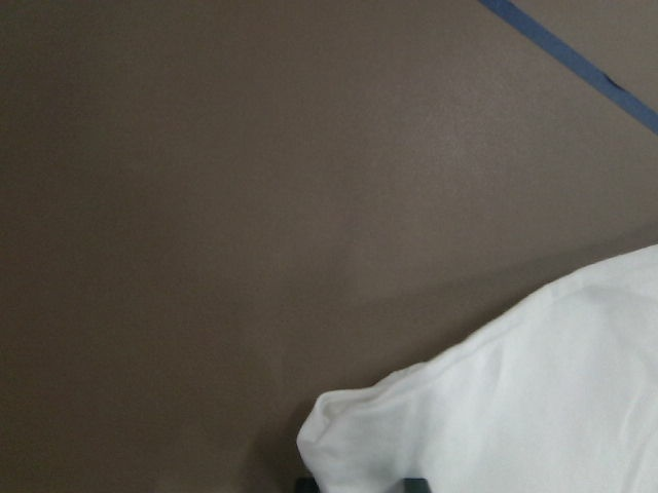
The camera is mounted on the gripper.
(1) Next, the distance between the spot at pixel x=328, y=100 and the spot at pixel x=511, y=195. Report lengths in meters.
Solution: 0.085 m
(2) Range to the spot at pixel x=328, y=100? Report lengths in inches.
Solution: The depth is 6.9 in.
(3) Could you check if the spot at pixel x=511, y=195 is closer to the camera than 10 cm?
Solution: No.
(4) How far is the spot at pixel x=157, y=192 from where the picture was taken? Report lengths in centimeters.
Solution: 15.6 cm from the camera.
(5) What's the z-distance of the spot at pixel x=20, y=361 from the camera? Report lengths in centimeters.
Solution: 13.9 cm.
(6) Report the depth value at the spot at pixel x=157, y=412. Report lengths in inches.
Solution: Roughly 5.9 in.
